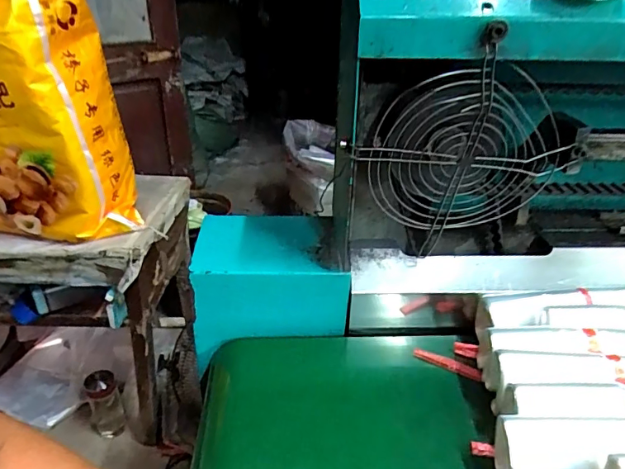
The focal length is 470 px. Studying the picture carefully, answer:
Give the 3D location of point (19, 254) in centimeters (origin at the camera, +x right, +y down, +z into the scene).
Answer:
(-55.5, 3.8, 89.7)

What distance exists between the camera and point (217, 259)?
50.8cm

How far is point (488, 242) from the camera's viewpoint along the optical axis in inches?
22.12

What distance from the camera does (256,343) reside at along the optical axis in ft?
1.73

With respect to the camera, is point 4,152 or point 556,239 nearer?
point 556,239

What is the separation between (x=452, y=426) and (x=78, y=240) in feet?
2.50

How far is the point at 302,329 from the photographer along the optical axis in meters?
0.54

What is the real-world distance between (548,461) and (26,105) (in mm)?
849

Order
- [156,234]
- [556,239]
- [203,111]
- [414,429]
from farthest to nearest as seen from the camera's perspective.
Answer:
[203,111]
[156,234]
[556,239]
[414,429]

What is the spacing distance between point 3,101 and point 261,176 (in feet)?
5.55

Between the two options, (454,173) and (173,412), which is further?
(173,412)

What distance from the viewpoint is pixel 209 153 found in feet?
8.33

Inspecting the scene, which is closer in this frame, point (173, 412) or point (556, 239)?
point (556, 239)

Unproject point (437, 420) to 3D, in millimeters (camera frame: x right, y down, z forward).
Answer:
(114, 170, 432)

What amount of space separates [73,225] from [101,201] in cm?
6.7

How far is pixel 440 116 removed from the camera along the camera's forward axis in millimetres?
400

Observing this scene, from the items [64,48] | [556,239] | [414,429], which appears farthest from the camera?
[64,48]

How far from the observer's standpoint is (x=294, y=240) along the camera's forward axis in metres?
0.54

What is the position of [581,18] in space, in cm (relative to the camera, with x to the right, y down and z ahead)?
(21.2, -17.0, 37.3)

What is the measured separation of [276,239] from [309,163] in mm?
1393

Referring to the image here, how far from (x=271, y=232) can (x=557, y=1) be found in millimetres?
359

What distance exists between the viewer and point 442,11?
37.2cm

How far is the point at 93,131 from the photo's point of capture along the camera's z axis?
85.9 cm
